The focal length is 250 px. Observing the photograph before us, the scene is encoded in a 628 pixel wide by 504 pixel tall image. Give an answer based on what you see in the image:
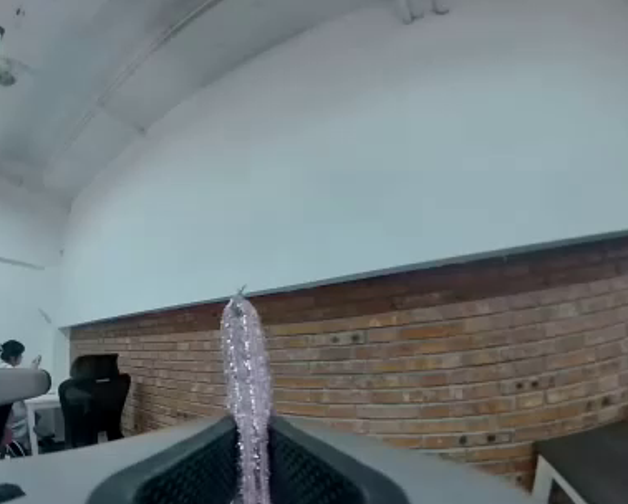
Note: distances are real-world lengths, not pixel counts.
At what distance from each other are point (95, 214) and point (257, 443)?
111.97 inches

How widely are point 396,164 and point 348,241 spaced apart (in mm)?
355

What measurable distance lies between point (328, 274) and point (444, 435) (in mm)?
732

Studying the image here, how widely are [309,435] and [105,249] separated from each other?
2.327 metres

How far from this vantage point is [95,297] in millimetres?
1538

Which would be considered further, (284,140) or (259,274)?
(284,140)

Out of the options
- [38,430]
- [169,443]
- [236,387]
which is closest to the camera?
[169,443]

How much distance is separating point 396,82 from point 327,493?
141.3 cm

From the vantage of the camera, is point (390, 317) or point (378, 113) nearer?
point (390, 317)

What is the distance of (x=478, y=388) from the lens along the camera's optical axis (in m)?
0.769

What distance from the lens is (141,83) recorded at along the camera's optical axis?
4.928 feet

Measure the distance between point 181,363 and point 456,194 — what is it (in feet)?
5.068

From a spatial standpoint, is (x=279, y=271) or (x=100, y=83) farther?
(x=100, y=83)

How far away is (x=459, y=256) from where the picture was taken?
81.6 cm

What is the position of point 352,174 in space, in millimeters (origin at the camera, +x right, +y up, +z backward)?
(157, 309, -1037)

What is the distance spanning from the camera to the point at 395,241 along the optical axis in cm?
89.8

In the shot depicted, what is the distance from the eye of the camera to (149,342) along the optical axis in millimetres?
1350

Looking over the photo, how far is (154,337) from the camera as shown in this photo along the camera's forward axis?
134.7 centimetres

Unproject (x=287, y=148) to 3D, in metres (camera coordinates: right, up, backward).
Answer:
(-0.113, 0.500, -1.199)

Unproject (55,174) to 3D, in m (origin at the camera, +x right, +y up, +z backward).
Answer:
(-2.863, 1.067, -1.958)

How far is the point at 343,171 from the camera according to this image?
3.461ft

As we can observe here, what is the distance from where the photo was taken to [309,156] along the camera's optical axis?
1140mm

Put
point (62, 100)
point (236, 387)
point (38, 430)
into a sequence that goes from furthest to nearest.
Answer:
point (62, 100) > point (38, 430) > point (236, 387)
